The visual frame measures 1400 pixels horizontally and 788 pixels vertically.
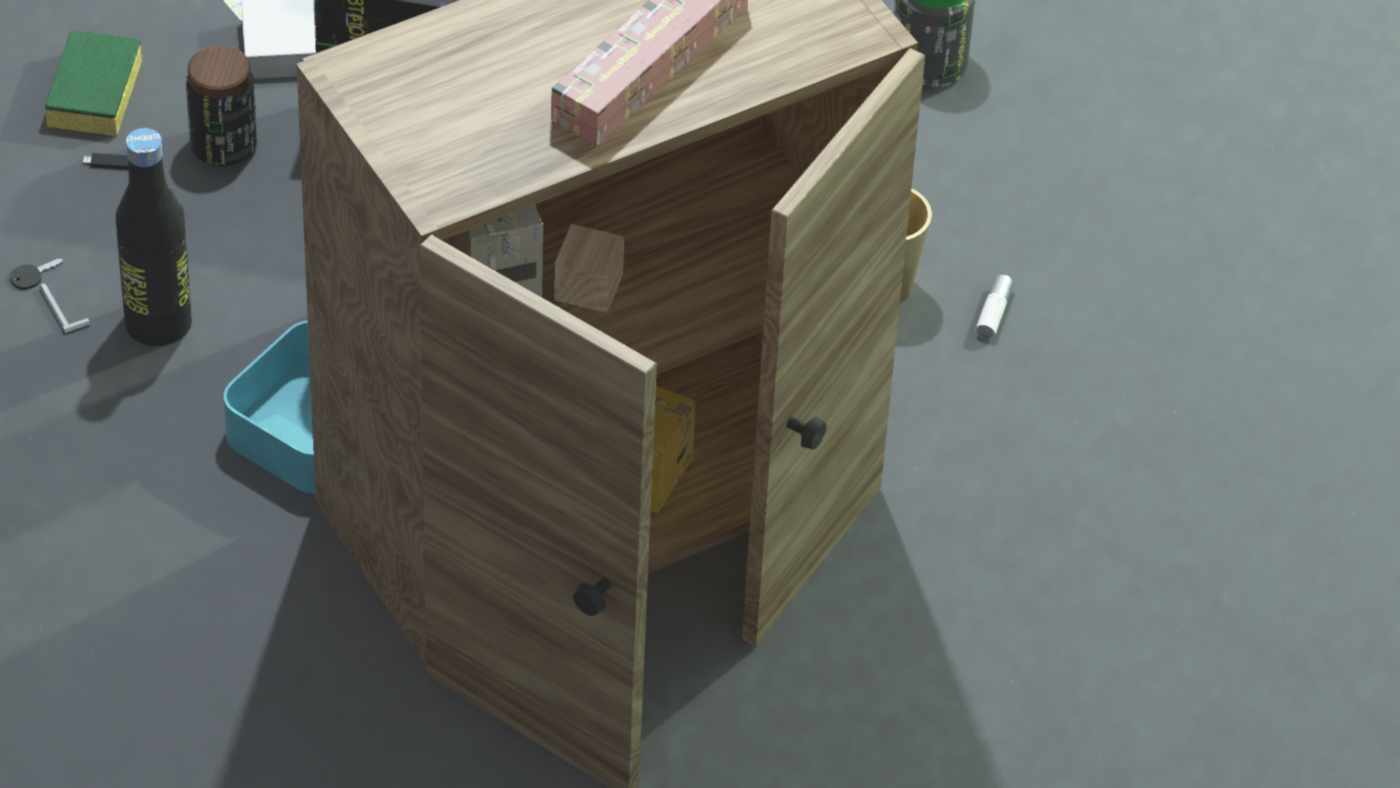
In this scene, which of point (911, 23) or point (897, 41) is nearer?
point (897, 41)

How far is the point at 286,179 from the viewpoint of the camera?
4.193m

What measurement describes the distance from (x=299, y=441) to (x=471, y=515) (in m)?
0.408

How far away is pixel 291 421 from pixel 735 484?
0.397 m

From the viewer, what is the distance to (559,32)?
11.726 feet

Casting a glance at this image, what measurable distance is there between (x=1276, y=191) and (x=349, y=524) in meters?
0.957

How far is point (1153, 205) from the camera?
4.211 metres

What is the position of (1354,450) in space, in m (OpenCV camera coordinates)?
(0.580, 0.050, 4.021)

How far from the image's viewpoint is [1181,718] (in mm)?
3816

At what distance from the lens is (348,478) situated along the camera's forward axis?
3825 millimetres

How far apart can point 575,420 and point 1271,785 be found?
0.729 meters

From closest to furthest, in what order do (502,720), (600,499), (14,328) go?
(600,499), (502,720), (14,328)

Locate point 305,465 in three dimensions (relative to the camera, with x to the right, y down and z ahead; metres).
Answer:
(-0.340, 0.062, 3.918)

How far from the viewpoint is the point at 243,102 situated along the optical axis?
163.18 inches

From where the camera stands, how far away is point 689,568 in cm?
390.4

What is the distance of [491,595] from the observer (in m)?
3.670

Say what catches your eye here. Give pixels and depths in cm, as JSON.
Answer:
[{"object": "sponge", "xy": [93, 82], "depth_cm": 422.6}, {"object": "battery", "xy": [994, 306], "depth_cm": 409.5}]

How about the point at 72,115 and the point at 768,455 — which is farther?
the point at 72,115
